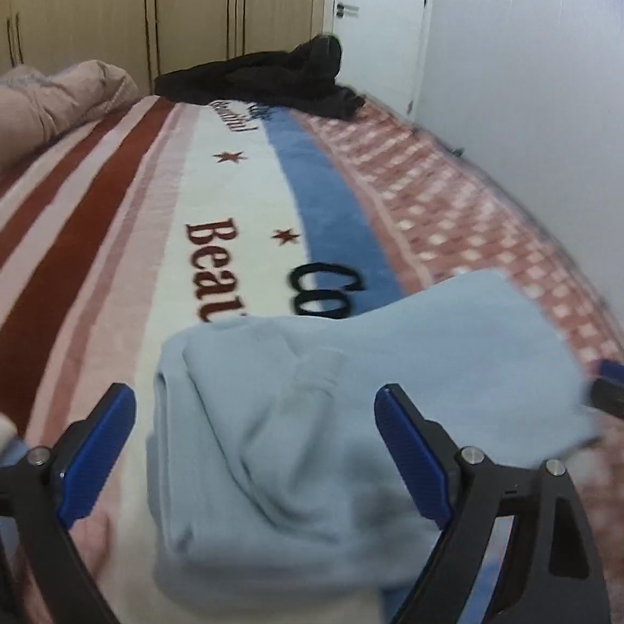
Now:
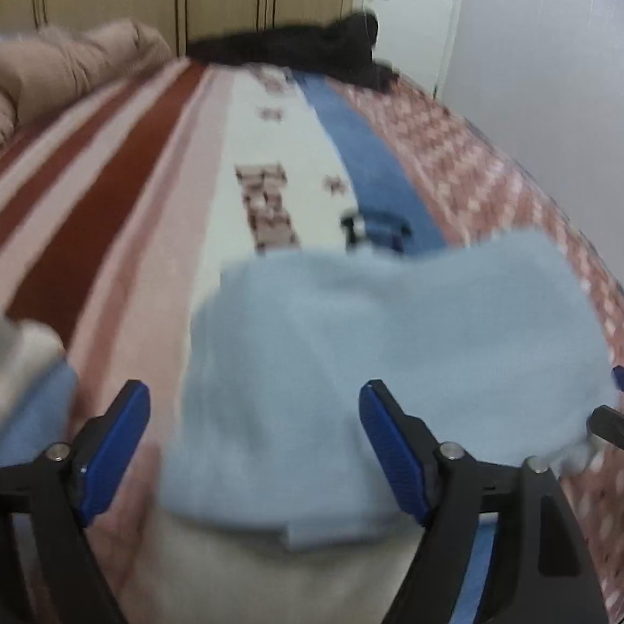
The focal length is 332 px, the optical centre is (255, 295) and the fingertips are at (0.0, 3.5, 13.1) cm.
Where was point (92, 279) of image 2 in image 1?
[47, 354]
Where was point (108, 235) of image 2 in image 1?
[63, 305]
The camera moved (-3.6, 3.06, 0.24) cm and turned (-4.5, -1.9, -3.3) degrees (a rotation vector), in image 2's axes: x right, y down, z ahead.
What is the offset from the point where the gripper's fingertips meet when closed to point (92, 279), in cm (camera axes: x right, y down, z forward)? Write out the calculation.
Same point in image 1: (47, 354)
Lens distortion: too large to triangulate
Depth ≈ 22.9 cm
Right of the camera ≈ -12.3 cm
Down from the camera ≈ -1.2 cm
From the fingertips = (right, down, depth) - fingertips = (-12.3, -1.2, 22.9) - (0.0, 3.5, 13.1) = (-12.3, -4.7, 9.8) cm
If I closed now, would that point be between the fingertips? no
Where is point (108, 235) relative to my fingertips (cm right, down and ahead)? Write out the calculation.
Same point in image 1: (63, 305)
Lens distortion: too large to triangulate
Depth ≈ 26.5 cm
Right of the camera ≈ -12.8 cm
Down from the camera ≈ -5.2 cm
From the fingertips = (right, down, depth) - fingertips = (-12.8, -5.2, 26.5) - (0.0, 3.5, 13.1) = (-12.8, -8.7, 13.4) cm
If I closed now, would that point be between the fingertips? no
